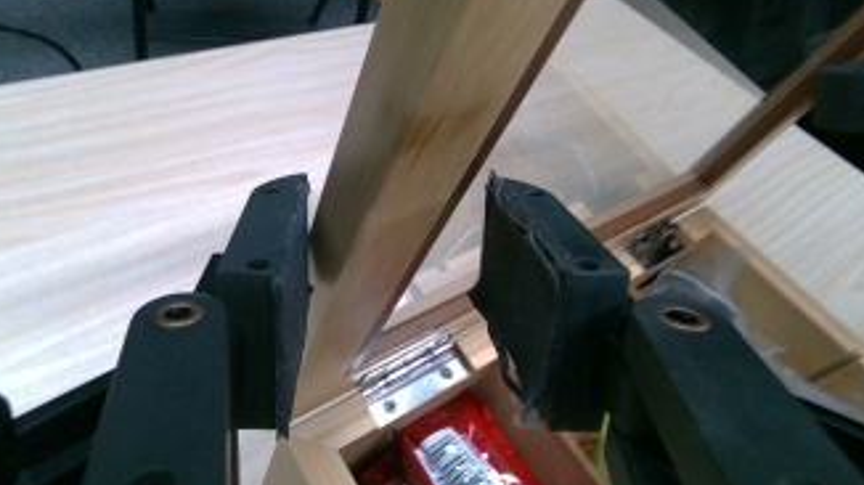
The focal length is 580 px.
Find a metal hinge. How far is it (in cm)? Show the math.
Pixel: (398, 388)
Edge pixels: (400, 357), (427, 402)
Size in pixels = √((427 - 400)² + (402 - 357)²) = 52 px
Real size ≈ 1.6 cm
Distance = focal length × real size / size in pixels = 580 × 1.6 / 52 = 17.8 cm
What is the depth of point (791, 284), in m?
0.248
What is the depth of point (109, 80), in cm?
35.1
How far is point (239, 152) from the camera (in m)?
0.334
